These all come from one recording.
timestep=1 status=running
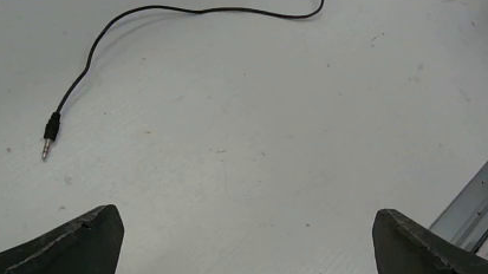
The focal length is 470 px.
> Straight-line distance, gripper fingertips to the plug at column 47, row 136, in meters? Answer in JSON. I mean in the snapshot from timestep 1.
{"value_m": 0.229}
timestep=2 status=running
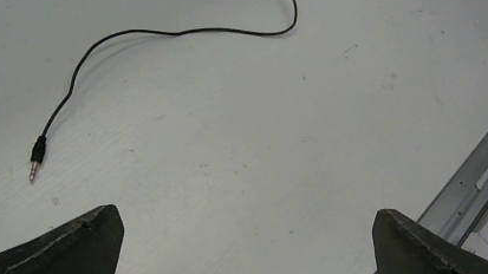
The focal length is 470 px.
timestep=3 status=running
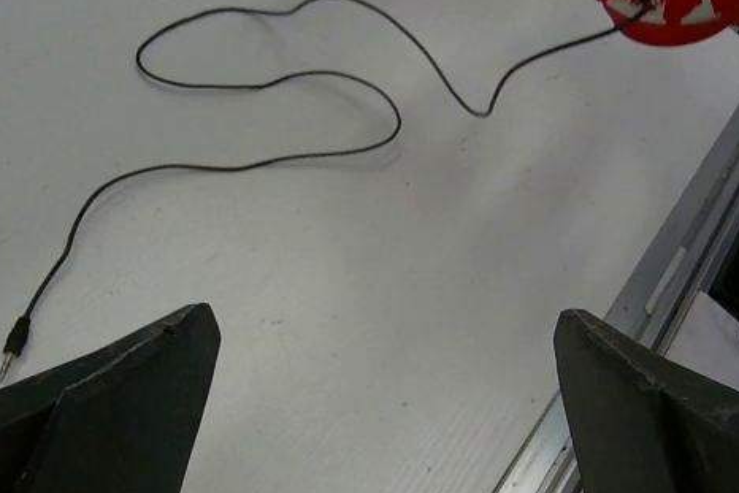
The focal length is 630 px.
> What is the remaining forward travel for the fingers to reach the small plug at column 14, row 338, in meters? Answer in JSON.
{"value_m": 0.080}
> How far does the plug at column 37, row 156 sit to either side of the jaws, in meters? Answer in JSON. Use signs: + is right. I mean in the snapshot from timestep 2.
{"right_m": -0.159}
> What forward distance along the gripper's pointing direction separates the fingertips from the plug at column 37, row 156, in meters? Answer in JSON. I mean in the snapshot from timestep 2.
{"value_m": 0.135}
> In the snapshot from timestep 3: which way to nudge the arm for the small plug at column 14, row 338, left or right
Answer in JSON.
{"value": "left"}
